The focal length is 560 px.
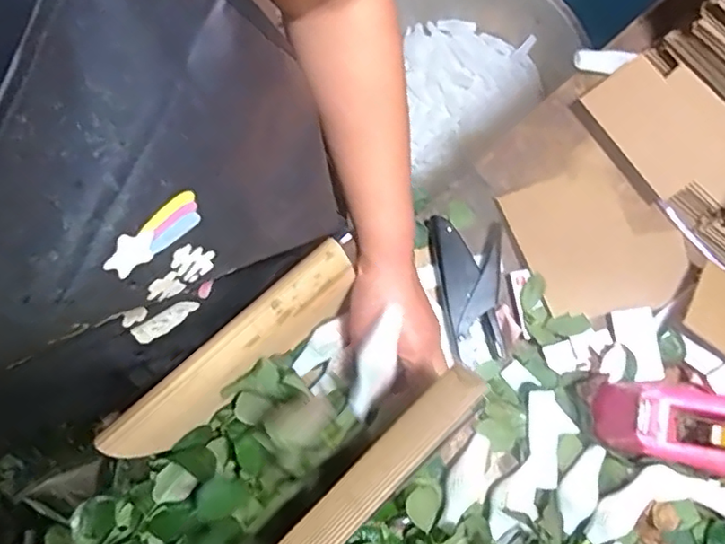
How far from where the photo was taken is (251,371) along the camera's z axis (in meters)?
0.459

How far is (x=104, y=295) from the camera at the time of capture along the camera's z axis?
0.259m

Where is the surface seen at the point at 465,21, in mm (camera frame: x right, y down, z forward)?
(240, -576, 1281)

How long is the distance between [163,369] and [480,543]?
294 mm

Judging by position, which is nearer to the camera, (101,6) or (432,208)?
(101,6)

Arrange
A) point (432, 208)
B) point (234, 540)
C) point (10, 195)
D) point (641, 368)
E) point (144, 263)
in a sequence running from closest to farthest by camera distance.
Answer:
1. point (10, 195)
2. point (144, 263)
3. point (234, 540)
4. point (641, 368)
5. point (432, 208)

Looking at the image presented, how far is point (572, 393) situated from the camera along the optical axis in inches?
20.13

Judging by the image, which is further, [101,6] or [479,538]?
[479,538]

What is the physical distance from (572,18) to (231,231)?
1071 mm

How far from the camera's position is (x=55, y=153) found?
211mm

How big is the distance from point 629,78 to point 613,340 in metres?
0.293

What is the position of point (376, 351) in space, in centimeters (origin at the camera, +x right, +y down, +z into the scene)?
(1.2, 6.4, 44.6)

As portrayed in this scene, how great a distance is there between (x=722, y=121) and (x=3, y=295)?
0.629 meters

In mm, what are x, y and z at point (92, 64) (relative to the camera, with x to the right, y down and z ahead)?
(-96, -74, 210)

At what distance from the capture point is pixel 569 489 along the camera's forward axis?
19.10 inches

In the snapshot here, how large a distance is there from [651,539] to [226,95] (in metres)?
0.516

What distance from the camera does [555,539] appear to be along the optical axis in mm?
480

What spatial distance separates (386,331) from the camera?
1.470 feet

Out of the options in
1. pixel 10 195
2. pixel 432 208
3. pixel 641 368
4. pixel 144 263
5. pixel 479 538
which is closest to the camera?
pixel 10 195

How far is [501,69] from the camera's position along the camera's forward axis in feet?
4.091

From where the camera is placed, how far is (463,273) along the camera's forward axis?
0.552 meters

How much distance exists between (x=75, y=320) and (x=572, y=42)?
3.820 feet

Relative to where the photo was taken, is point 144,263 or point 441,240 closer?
point 144,263
